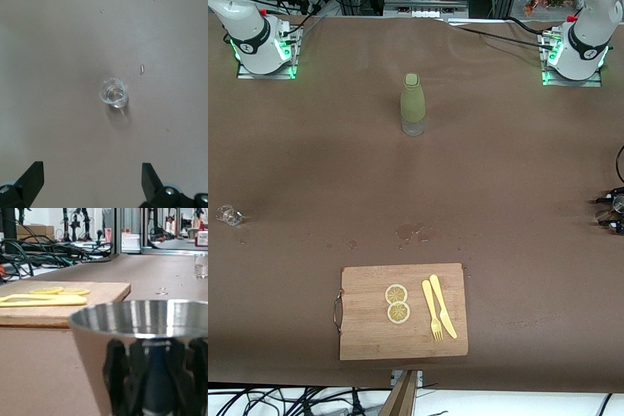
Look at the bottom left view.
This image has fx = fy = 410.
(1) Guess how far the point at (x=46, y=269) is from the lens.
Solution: 132.1cm
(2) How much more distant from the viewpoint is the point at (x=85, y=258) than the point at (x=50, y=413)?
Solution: 142.3cm
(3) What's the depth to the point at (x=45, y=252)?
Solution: 149.6cm
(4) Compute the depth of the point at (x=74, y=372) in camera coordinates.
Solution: 40.4cm
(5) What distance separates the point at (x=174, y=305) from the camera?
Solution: 15.0cm
